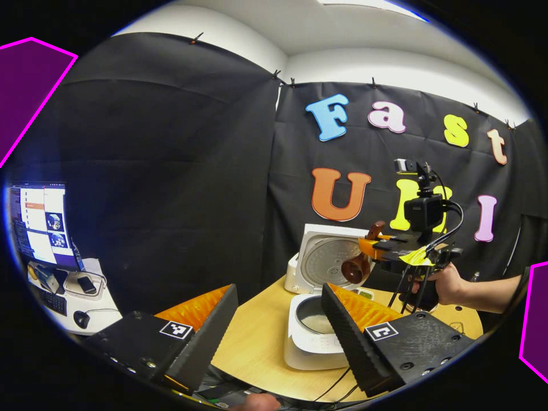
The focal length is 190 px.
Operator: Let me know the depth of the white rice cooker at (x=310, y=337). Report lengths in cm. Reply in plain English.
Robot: The depth at the white rice cooker at (x=310, y=337) is 28.6 cm.
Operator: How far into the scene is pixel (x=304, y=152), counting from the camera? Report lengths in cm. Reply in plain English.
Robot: Pixel (x=304, y=152) is at a depth of 98.9 cm.
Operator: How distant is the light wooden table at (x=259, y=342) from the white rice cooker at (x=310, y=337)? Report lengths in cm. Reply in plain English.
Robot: Straight-line distance, the white rice cooker at (x=310, y=337) to the light wooden table at (x=259, y=342): 17.9 cm.
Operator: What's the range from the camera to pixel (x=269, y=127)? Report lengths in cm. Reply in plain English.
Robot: The range from the camera to pixel (x=269, y=127) is 98.3 cm.
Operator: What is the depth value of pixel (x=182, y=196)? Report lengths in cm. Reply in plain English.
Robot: From the viewpoint of this photo, pixel (x=182, y=196) is 69.0 cm away.
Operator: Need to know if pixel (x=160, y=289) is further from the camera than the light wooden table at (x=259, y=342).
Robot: Yep.
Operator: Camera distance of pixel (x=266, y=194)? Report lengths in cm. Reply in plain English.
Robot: The z-distance from the camera to pixel (x=266, y=194) is 106.2 cm.
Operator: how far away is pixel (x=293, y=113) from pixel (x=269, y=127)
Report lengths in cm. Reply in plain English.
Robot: A string stretched from pixel (x=269, y=127) to pixel (x=293, y=113) would measure 19.8 cm.
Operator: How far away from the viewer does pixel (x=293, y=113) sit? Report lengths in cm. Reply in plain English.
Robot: The z-distance from the camera to pixel (x=293, y=113) is 100.5 cm.
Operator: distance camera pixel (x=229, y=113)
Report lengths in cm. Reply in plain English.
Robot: The photo places pixel (x=229, y=113) at a depth of 77.4 cm.
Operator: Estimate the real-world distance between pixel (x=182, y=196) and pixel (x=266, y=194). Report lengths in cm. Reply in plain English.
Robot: From pixel (x=182, y=196) to pixel (x=266, y=194) it is 50.2 cm.
